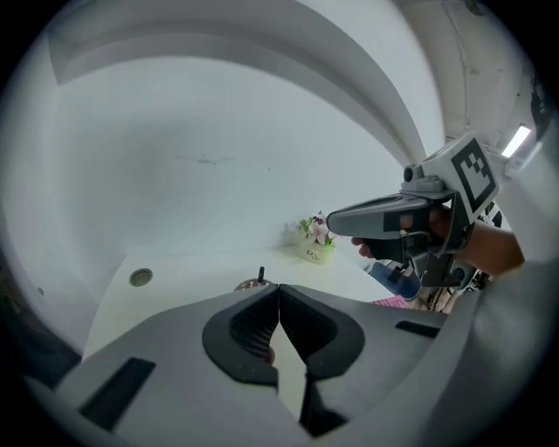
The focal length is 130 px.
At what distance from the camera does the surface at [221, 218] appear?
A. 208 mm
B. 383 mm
B
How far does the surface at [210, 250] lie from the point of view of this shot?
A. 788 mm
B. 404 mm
B
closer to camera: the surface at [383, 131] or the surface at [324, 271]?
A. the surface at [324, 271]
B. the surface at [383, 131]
A
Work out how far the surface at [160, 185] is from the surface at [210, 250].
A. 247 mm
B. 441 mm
A
